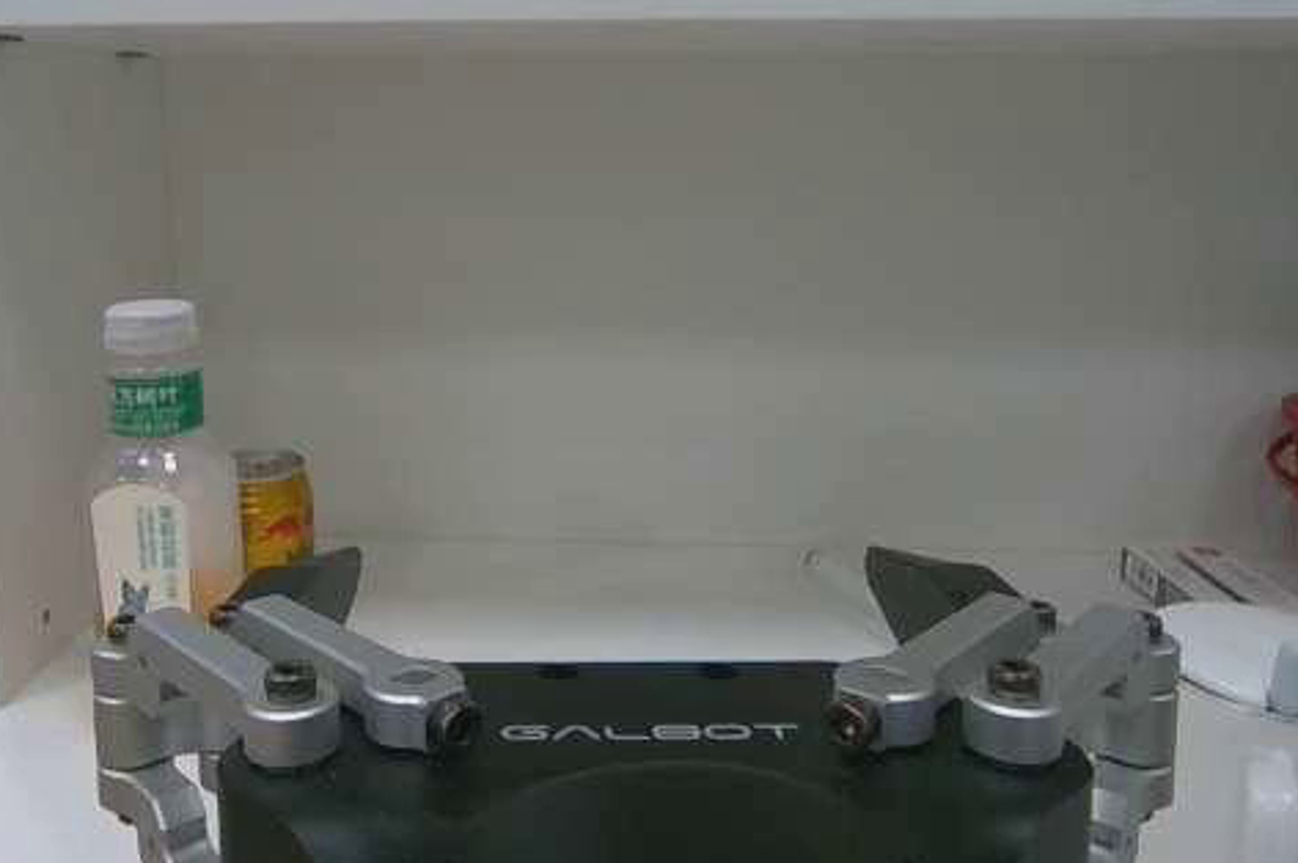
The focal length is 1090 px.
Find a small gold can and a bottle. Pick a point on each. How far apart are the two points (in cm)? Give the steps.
Small gold can: at (276, 526), depth ≈ 60.8 cm
Bottle: at (160, 482), depth ≈ 48.1 cm
Offset across the image ≈ 4.7 cm
Depth offset = 60.8 − 48.1 = 12.7 cm
Total distance = √(offset across the image² + depth offset²) = √(4.7² + 12.7²) = 13.5 cm
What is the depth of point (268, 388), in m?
0.741
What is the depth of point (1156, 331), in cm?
69.5
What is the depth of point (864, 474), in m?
0.725
